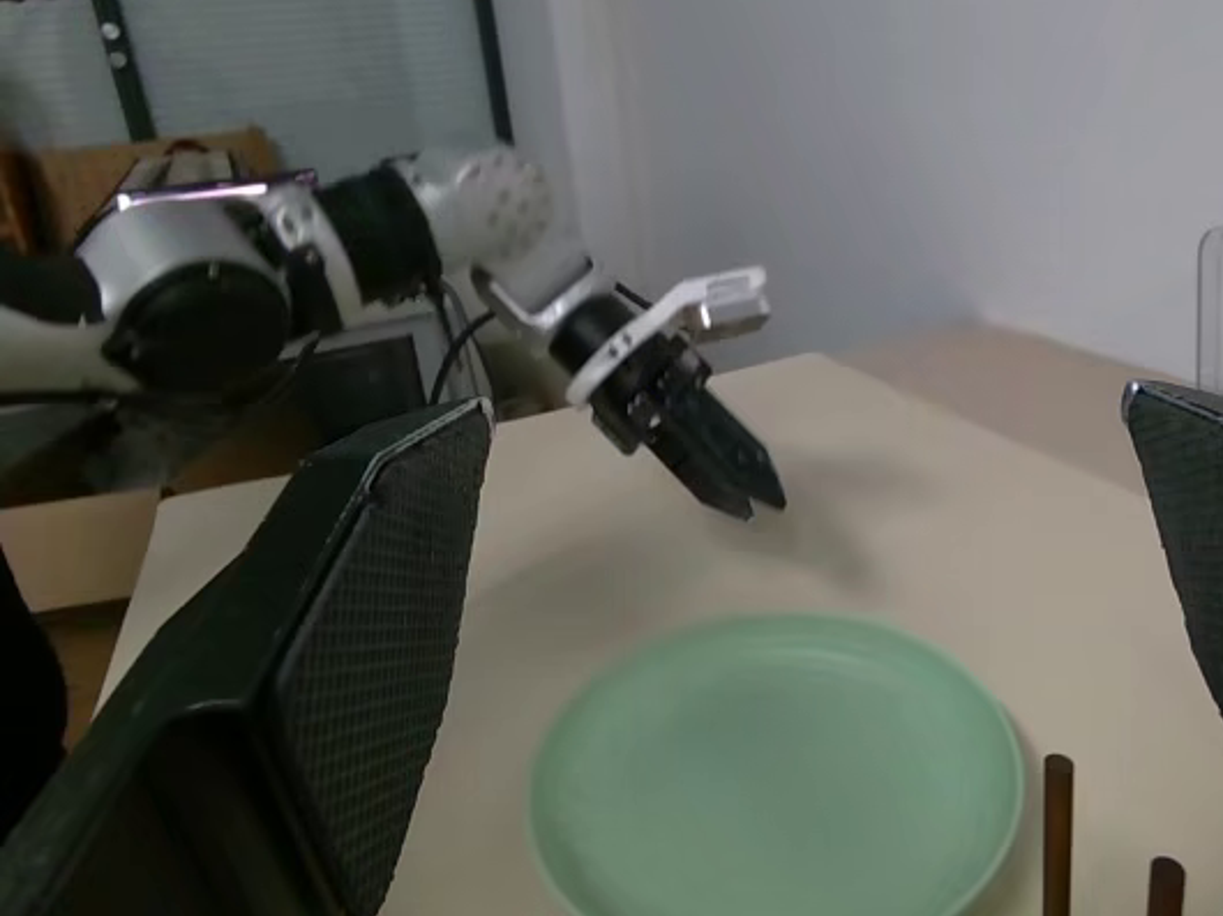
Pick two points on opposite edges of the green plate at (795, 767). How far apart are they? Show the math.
Actual size ≈ 19.1 cm
Endpoints: (534, 767), (1023, 767)
Size in pixels = 1023 - 534 = 489 px
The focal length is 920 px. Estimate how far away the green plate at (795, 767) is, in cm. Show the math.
Depth = focal length · actual size / size in pixels = 920 · 19.1 / 489 = 35.9 cm
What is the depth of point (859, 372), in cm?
83.6
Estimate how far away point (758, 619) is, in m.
0.443
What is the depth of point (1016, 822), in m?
0.314
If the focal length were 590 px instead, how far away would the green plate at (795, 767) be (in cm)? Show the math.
Depth = focal length · actual size / size in pixels = 590 · 19.1 / 489 = 23.0 cm
